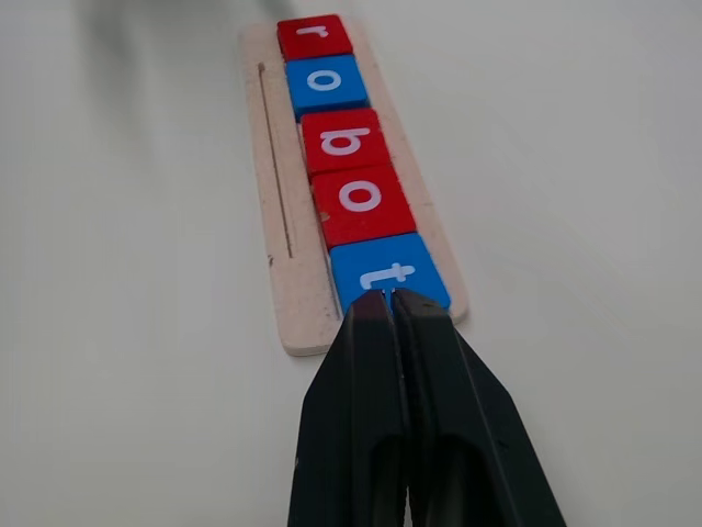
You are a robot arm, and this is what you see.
Could you work out the distance between pixel (312, 295) and pixel (400, 338)? (in mm)
75 millimetres

How much distance separates the camera from pixel (216, 115)? (in mm)
191 millimetres

Measure how far pixel (216, 115) and pixel (511, 416) are from each other. (in mm)
174 millimetres

distance from camera to pixel (231, 40)? (in mm)
215 millimetres

How much distance separates the camera from pixel (350, 77)? (in mm)
189 millimetres

Depth of pixel (511, 416) from the viewer? (in mm)
65 millimetres

